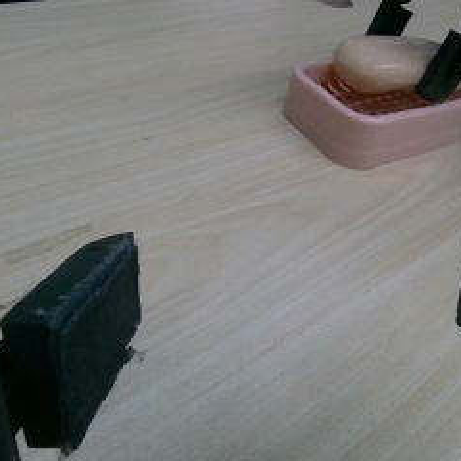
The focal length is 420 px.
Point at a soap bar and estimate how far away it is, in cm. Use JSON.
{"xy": [381, 62], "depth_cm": 25.8}
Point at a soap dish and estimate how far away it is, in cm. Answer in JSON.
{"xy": [369, 129], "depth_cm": 24.7}
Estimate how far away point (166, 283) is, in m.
0.19
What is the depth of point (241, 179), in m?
0.24
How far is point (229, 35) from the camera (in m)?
0.39
